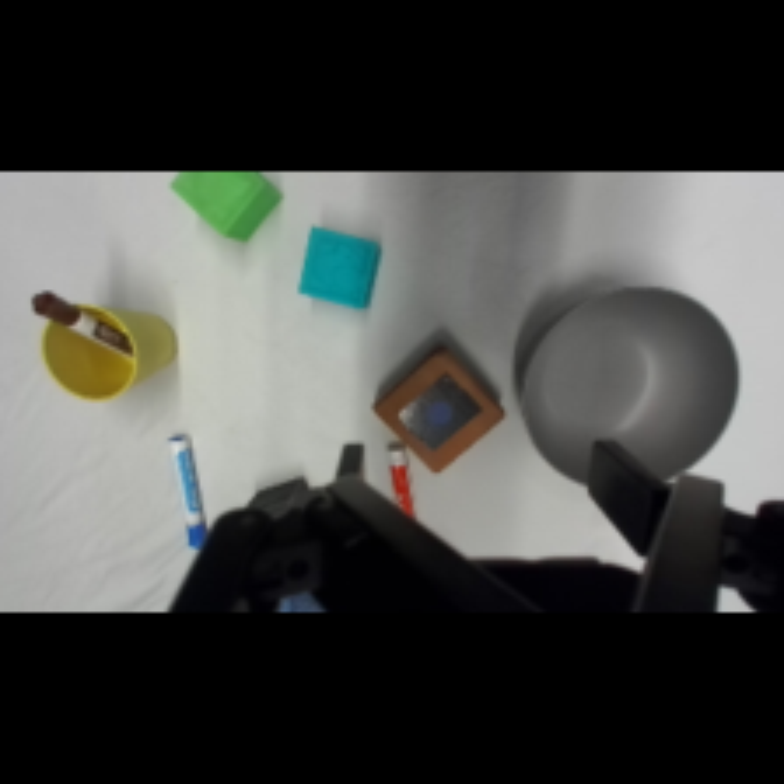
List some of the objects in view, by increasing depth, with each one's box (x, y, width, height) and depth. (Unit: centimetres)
- brown marker: [32, 294, 101, 63], 31.1 cm
- green block: [172, 172, 112, 70], 34.1 cm
- teal block: [301, 228, 81, 80], 35.1 cm
- brown square box: [374, 350, 130, 122], 37.7 cm
- yellow cup: [42, 304, 136, 98], 37.9 cm
- gray bowl: [522, 290, 216, 193], 40.6 cm
- red marker: [388, 444, 28, 74], 42.6 cm
- blue marker: [168, 434, 38, 116], 43.2 cm

